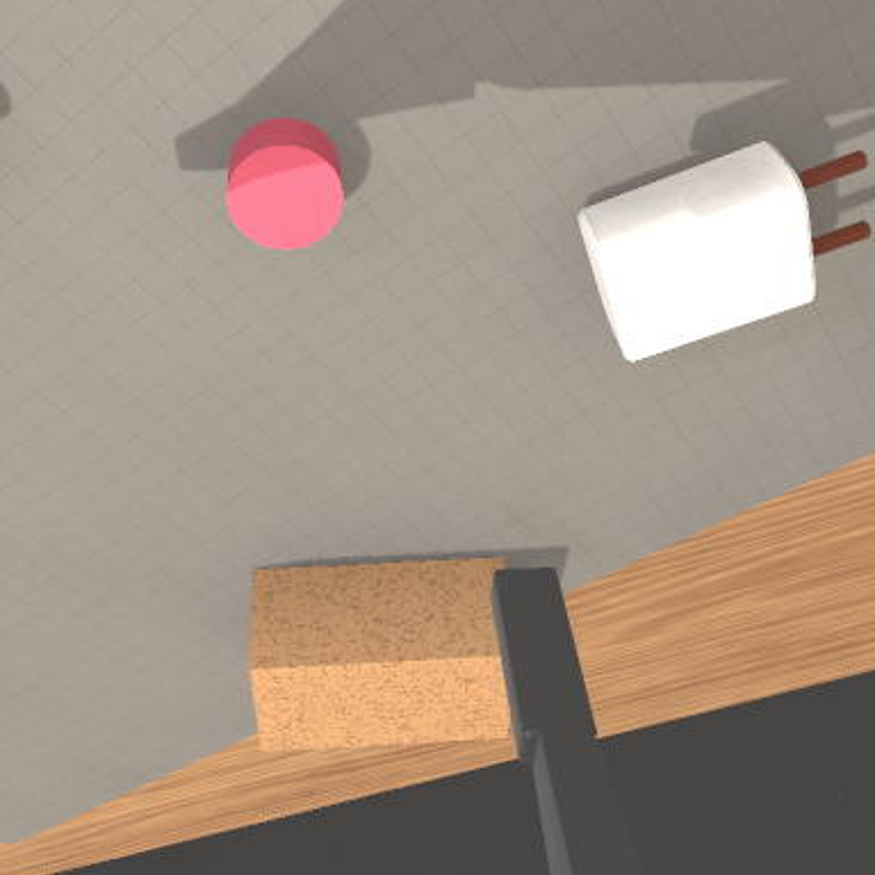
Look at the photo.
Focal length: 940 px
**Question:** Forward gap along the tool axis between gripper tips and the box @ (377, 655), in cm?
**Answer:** 7.4 centimetres in the pointing direction.

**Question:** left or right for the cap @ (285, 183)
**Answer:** Right!

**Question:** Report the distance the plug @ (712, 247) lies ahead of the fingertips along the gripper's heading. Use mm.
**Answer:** About 82 millimetres, forward only.

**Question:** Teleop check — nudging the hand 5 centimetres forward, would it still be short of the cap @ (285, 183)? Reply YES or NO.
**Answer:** YES

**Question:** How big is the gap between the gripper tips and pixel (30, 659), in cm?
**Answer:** The gap is 21.6 centimetres.

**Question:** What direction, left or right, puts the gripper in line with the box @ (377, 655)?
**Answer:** Hmm, right.

